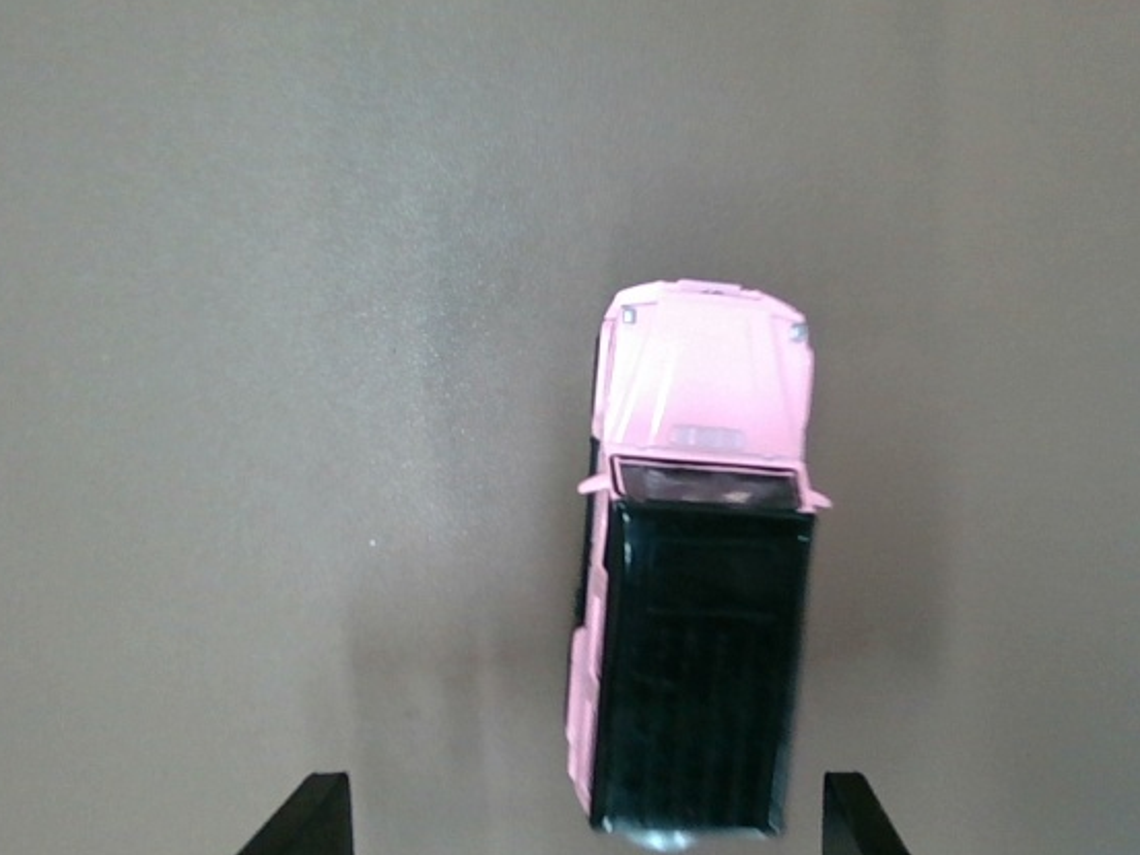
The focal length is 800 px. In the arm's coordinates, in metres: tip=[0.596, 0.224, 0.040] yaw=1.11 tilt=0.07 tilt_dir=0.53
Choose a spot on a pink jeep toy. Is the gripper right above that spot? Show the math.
Pink jeep toy: at (703, 501)
Where the gripper would land: (589, 786)
Gap right in the image ≈ 0.023 m
Gap up in the image ≈ 0.059 m
Image right, in the arm's axes = (cos(yaw), sin(yaw)) = (cos(1.11), sin(1.11)) = (0.445, 0.896)
Image up, in the arm's axes = (-sin(yaw), cos(yaw)) = (-0.896, 0.445)
Move = gap right * image right + gap up * image up = 0.023 * (0.445, 0.896) + 0.059 * (-0.896, 0.445) = (-0.043, 0.047) m
New position = tip + move = (0.596, 0.224) + (-0.043, 0.047) = (0.553, 0.271) m
Length of the move = sqrt((-0.043)^2 + 0.047^2) = 0.064 m
Lined up (within 0.02 m)? 0.064 >= 0.02, so no
